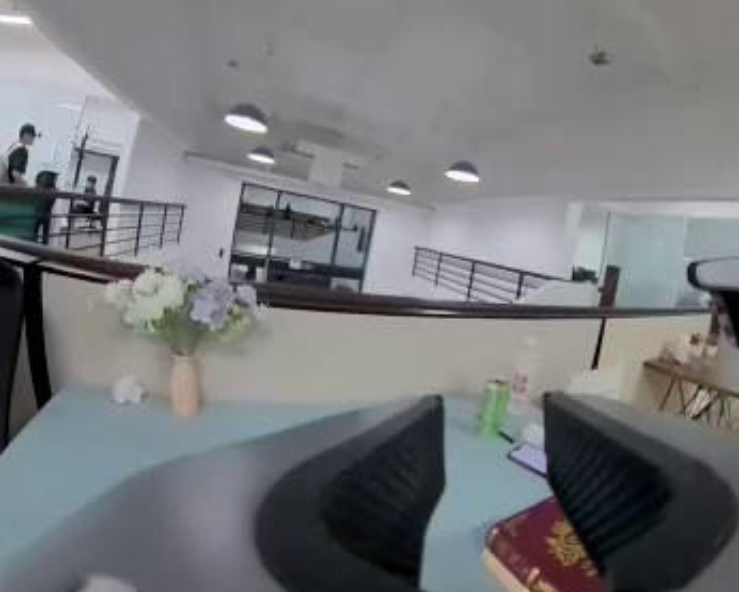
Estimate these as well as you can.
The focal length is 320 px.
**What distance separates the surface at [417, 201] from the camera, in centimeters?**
roughly 666.3 cm

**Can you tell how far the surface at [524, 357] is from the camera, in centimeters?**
roughly 81.7 cm

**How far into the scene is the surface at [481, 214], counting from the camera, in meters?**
roughly 5.641 m

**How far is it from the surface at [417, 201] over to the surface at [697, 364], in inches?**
roughly 238.5 in

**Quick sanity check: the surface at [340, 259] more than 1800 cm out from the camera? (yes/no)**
no

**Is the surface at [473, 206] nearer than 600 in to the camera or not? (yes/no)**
yes

